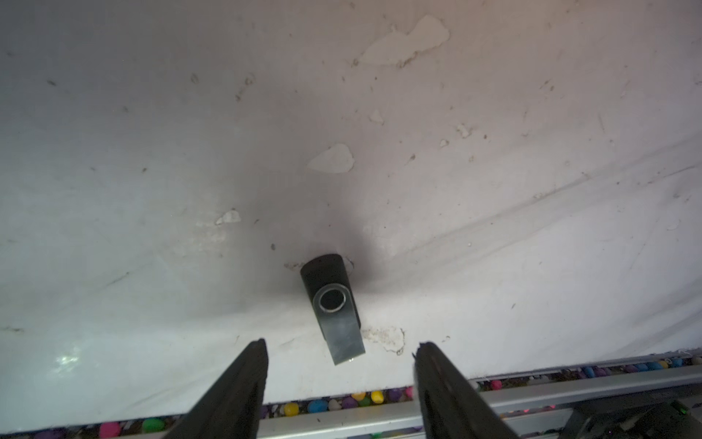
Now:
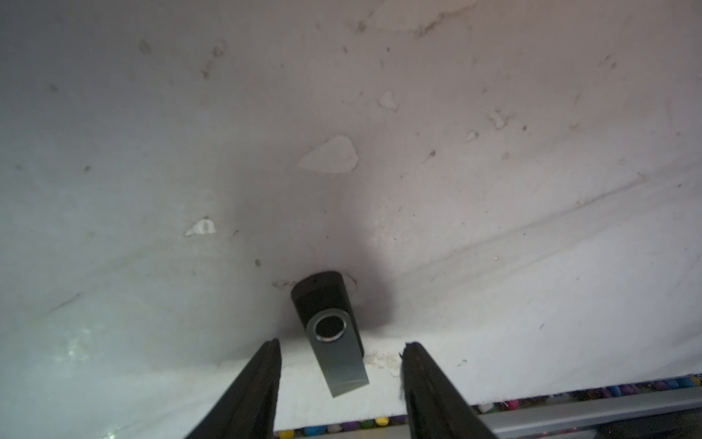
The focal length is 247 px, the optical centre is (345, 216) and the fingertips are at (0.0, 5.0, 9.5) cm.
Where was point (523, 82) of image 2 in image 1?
[482, 101]
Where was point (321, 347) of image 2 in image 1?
[324, 318]
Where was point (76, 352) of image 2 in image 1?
[120, 323]
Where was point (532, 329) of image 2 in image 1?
[505, 308]
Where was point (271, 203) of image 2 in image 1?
[285, 197]
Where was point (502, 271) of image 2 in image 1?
[475, 255]
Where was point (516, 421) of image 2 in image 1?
[499, 399]
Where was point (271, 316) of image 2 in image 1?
[282, 293]
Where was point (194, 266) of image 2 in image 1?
[222, 249]
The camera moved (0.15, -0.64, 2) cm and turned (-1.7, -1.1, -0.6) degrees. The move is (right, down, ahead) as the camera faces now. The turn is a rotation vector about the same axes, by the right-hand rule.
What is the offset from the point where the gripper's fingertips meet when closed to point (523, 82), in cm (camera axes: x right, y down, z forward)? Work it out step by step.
Same point in image 1: (482, 101)
Lens distortion: small
Without the rotation = (482, 101) rotated by (1.7, 1.1, 0.6) degrees = (492, 92)
Disparity in x = 492 - 523 = -31 px
Pixels from centre = 492 - 345 = 147 px
Depth = (focal length * move right - pixels from centre * move ahead) / disparity = (247 * 0.15 - 147 * 2) / (-31) = (37.05 - 294) / (-31) = -256.95 / (-31) = 8.3 cm
Right of the camera ~ 6.0 cm
Down from the camera ~ -4.2 cm
Offset = (right, down, depth) - fingertips = (6.0, -4.2, 8.3) - (0.0, 5.0, 9.5) = (6.0, -9.2, -1.2) cm
Between the fingers? no
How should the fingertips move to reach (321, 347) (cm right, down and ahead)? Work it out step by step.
Same point in image 1: (324, 318)
Lens distortion: small
Without the rotation = (324, 318) rotated by (1.7, 1.1, 0.6) degrees = (328, 309)
Disparity in y = 309 - 347 = -38 px
Pixels from centre = 309 - 216 = 93 px
Depth = (focal length * move down - pixels from centre * move ahead) / disparity = (247 * (-0.64) - 93 * 2) / (-38) = (-158.08 - 186) / (-38) = -344.08 / (-38) = 9.1 cm
Right of the camera ~ -0.9 cm
Down from the camera ~ 4.5 cm
Offset = (right, down, depth) - fingertips = (-0.9, 4.5, 9.1) - (0.0, 5.0, 9.5) = (-0.9, -0.5, -0.4) cm
Between the fingers? yes
